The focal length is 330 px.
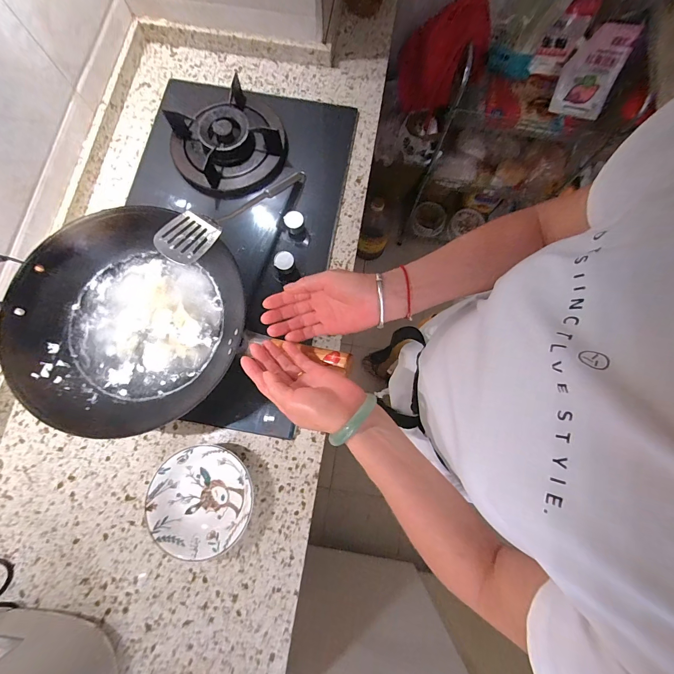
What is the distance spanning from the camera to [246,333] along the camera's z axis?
1.561 feet

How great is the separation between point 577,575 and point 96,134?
0.992 meters

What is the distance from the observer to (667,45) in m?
0.799

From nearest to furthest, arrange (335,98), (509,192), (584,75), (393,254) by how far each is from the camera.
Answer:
(335,98), (584,75), (509,192), (393,254)

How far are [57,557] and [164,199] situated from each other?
0.810 meters

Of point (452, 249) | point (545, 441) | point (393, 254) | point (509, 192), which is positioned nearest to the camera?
point (545, 441)

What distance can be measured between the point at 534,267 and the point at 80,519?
0.777 meters

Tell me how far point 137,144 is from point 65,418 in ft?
1.991

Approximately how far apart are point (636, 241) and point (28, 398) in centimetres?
68.3

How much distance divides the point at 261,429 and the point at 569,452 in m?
0.500

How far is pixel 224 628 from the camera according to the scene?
0.538 m

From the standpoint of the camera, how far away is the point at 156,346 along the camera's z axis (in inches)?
21.15

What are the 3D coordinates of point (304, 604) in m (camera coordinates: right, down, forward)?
(-0.079, 0.649, 0.789)

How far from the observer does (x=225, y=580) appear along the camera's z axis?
55.4 centimetres

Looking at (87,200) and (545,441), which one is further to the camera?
(87,200)

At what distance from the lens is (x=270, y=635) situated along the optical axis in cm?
53.6

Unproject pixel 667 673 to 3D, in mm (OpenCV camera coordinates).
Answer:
(150, 153, 148)

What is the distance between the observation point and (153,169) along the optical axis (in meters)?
0.825

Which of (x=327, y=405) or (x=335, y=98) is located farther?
(x=335, y=98)

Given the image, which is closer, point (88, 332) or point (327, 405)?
point (327, 405)

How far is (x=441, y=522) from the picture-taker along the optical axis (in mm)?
323

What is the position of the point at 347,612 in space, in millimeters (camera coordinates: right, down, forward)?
(25, 663, 783)

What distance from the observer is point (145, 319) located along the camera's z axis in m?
0.546
